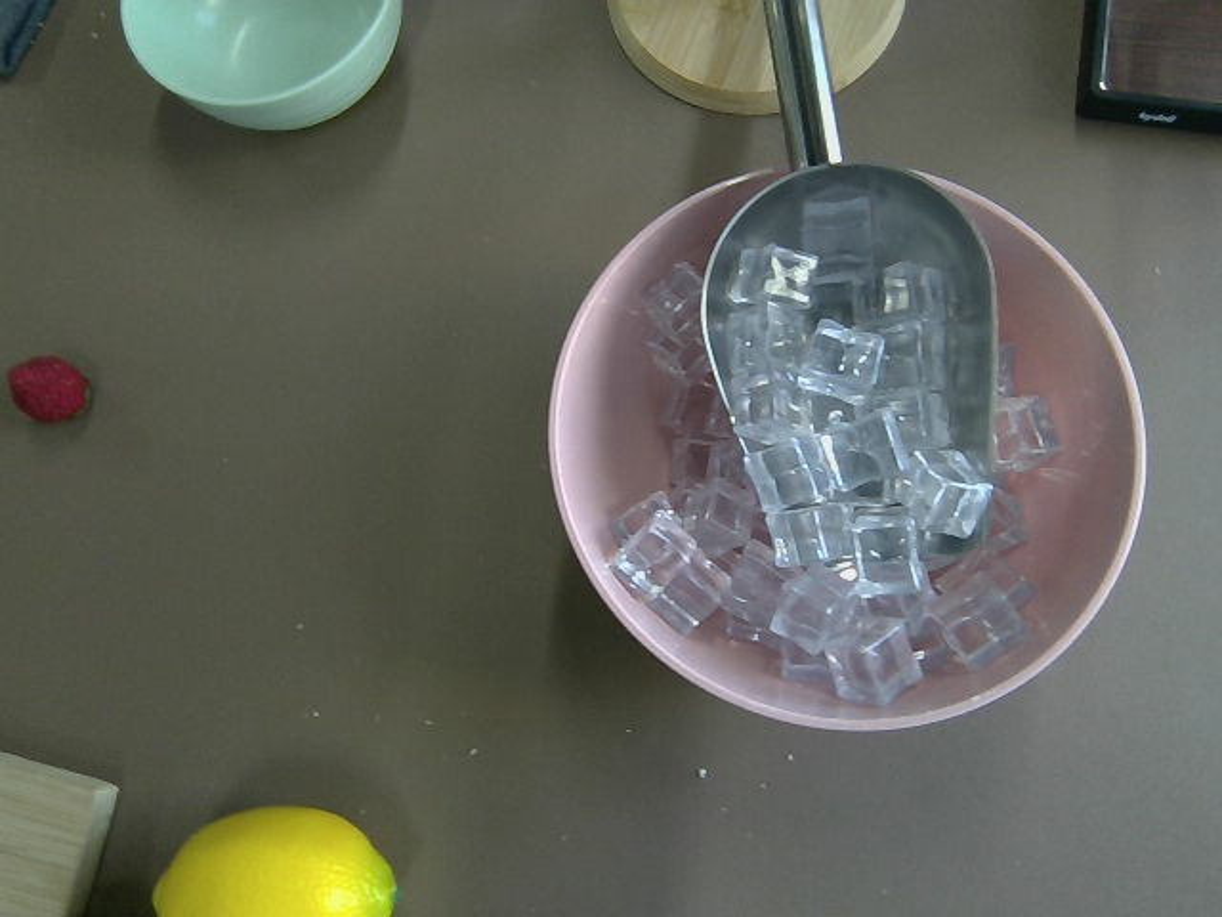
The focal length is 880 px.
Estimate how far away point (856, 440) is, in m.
0.304
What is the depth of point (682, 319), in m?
0.355
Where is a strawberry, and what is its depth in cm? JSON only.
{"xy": [48, 386], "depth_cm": 41.1}
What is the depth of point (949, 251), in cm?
30.9
